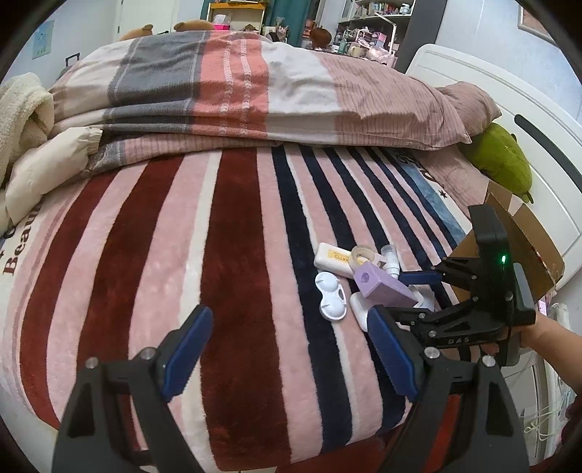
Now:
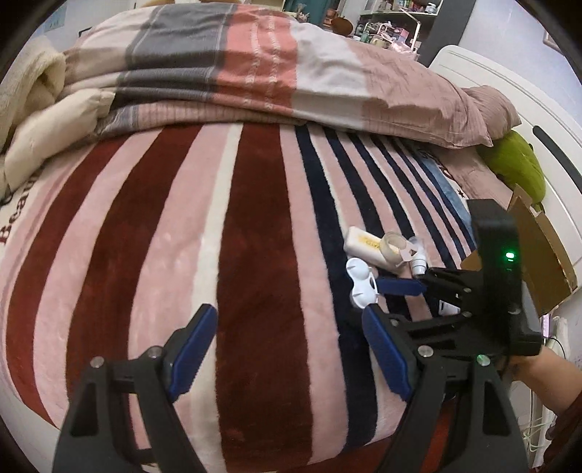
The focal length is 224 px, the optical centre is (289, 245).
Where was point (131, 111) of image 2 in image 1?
[118, 147]
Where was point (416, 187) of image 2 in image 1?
[393, 194]
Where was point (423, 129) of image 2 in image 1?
[399, 135]
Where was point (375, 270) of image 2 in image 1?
[345, 281]
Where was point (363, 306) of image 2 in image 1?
[331, 316]
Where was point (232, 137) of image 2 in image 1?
[212, 165]
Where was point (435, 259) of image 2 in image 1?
[411, 264]
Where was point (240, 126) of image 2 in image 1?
[219, 153]
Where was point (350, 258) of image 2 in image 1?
[319, 273]
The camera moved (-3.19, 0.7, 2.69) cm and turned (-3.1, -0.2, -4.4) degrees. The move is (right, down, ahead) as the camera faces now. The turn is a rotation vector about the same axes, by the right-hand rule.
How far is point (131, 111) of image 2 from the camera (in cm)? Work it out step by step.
In image 1: (118, 147)
Lens distortion: too large to triangulate
Estimated depth ≈ 27.2 cm
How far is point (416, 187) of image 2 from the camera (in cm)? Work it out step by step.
In image 1: (393, 194)
Lens distortion: too large to triangulate
Estimated depth ≈ 40.7 cm
